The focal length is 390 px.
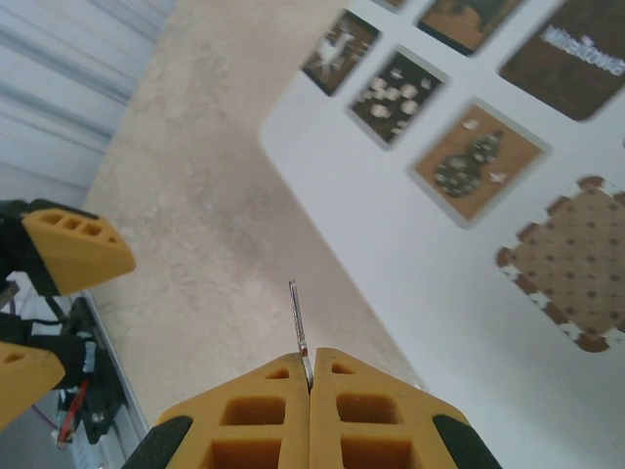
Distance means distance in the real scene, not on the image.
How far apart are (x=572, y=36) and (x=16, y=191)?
0.758m

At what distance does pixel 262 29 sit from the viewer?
0.410 meters

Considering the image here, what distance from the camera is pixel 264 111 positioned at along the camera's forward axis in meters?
0.373

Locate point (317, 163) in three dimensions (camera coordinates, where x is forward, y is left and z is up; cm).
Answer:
(19.2, -0.4, 3.4)

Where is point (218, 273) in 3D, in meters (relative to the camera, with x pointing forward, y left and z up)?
(0.360, 0.086, -0.038)

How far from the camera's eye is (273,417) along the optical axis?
7.4 centimetres

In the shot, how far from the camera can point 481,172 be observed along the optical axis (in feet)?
0.451

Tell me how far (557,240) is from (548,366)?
0.124 ft

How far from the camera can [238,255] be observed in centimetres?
34.6

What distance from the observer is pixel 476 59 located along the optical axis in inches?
5.88

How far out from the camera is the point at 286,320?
0.292 m

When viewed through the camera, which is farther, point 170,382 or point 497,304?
point 170,382

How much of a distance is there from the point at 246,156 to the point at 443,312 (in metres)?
0.281

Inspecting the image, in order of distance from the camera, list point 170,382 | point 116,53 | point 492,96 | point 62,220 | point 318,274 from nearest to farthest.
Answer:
point 492,96, point 62,220, point 318,274, point 170,382, point 116,53

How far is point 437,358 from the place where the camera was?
5.27 inches

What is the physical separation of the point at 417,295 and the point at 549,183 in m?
0.058

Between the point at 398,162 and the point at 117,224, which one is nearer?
the point at 398,162
